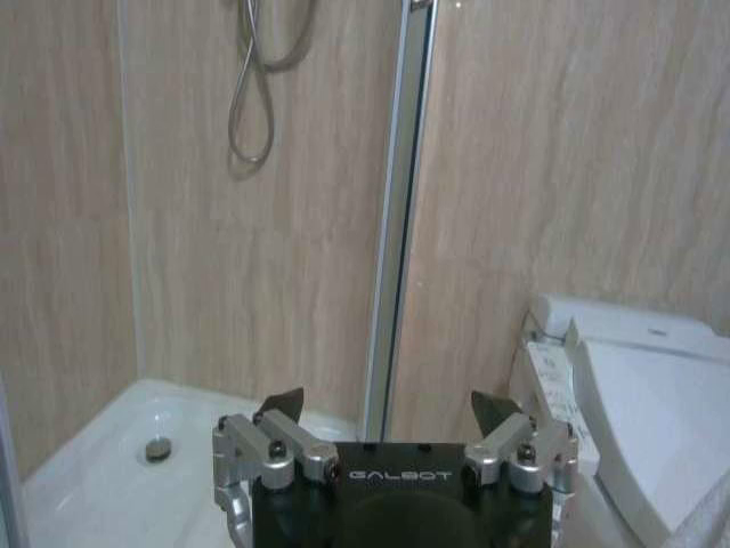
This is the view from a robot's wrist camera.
**Which one is closer up, the hose at (245, 103) or the toilet at (638, 389)?**
toilet

**Out of point (631, 468) and point (469, 290), which is closer in?**
point (631, 468)

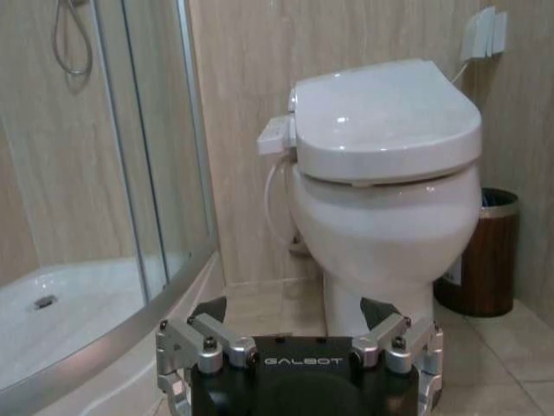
**Which one is closer up, point (4, 365) or point (47, 270)?**
point (4, 365)

**Out of point (459, 141) and the brown bin at (485, 256), which is closer in?**
point (459, 141)

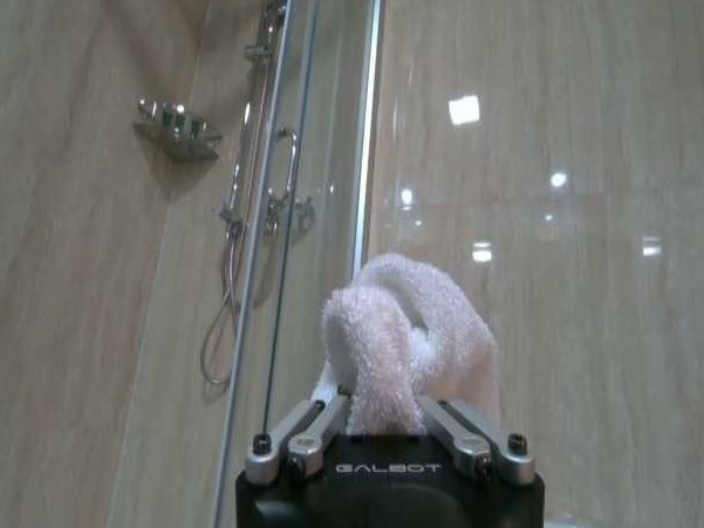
**Which one is closer up, point (100, 392) or point (613, 31)?**
point (613, 31)

